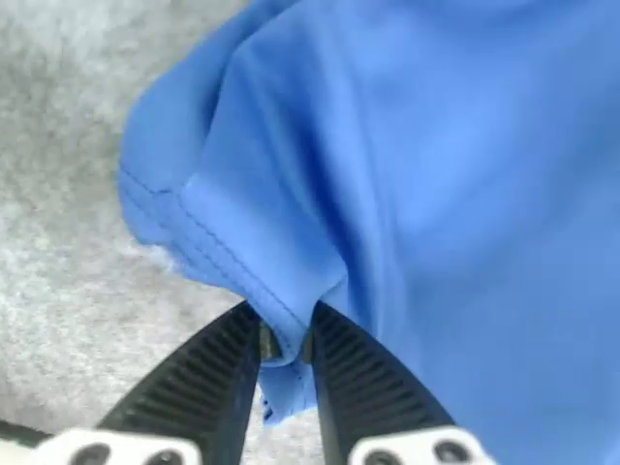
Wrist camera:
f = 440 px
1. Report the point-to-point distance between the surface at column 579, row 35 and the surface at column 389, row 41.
5 cm
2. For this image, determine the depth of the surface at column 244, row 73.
13 cm
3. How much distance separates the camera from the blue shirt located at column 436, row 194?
15 cm
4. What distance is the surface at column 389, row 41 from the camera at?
12 cm
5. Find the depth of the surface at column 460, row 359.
18 cm
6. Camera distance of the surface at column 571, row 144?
14 cm
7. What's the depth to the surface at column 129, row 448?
7 cm
